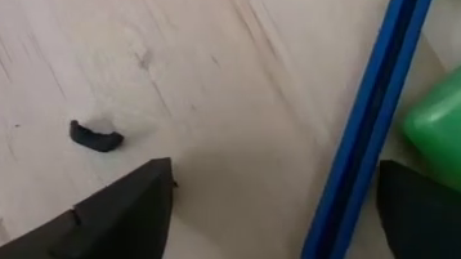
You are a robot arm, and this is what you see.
As a diptych made by cutting this image in two, which panel omits the blue-handled razor at pixel (365, 147), right or left? left
Suppose a toy car drives from the blue-handled razor at pixel (365, 147) straight to the photo's right side. Does it have to cross the middle of the photo? no
Pushing the small dark scrap at pixel (93, 135) leftward: does that bring it nearer the image centre? no
The arm sets a ruler down so it separates the green bottle at pixel (429, 116) from the small dark scrap at pixel (93, 135). Which side of the ruler is the green bottle at pixel (429, 116) on in the image, right or left? right
